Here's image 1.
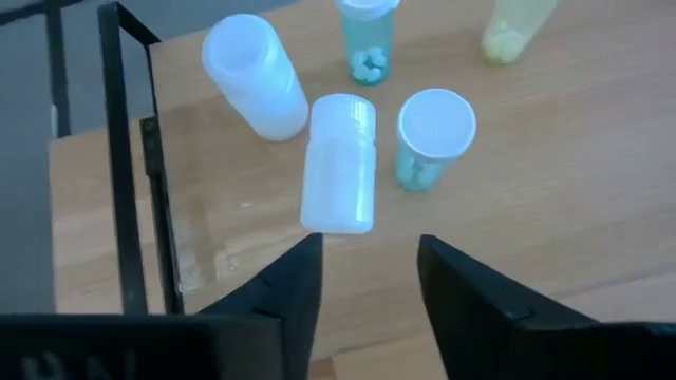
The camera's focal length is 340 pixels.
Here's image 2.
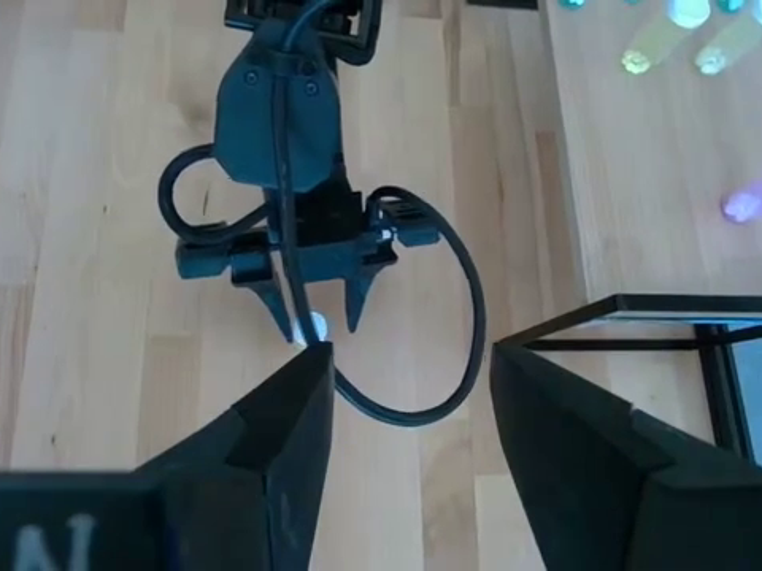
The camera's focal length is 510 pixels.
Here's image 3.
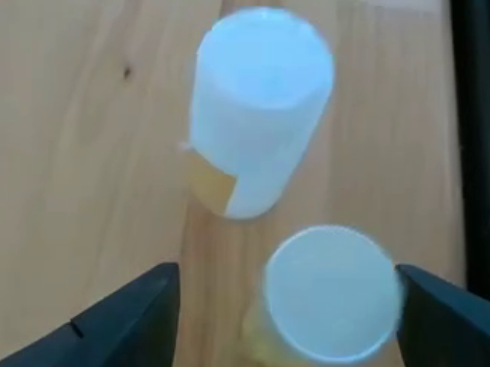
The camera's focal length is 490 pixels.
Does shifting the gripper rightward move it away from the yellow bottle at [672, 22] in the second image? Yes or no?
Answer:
no
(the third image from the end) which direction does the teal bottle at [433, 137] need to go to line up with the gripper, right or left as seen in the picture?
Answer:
left
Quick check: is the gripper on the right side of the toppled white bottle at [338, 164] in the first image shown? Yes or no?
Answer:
yes
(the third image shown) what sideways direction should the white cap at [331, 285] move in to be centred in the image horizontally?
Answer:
left
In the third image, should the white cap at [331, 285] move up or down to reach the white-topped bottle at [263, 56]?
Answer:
up
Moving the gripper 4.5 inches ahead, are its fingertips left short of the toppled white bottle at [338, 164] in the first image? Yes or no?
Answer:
no
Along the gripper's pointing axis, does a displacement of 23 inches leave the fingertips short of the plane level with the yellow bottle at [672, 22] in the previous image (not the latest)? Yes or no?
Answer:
no
